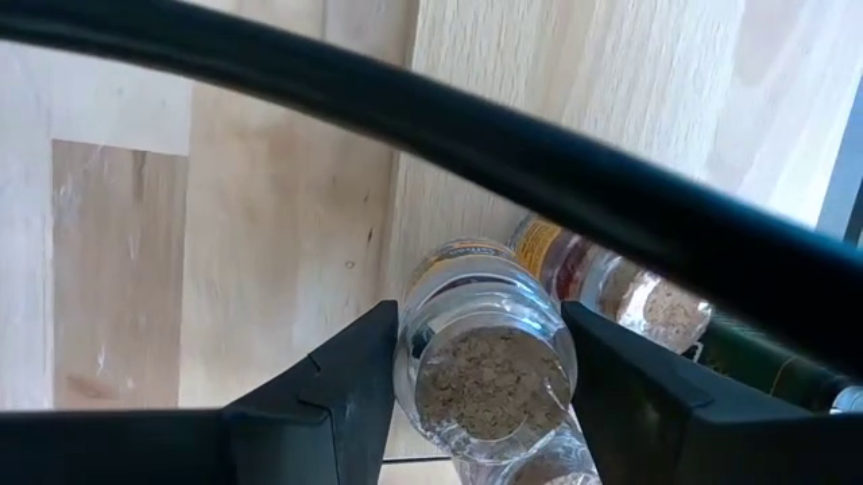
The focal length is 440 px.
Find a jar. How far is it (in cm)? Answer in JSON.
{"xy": [483, 368], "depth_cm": 8.2}
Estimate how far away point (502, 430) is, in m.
0.08
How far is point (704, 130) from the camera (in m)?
0.17
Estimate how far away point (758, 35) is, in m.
0.17
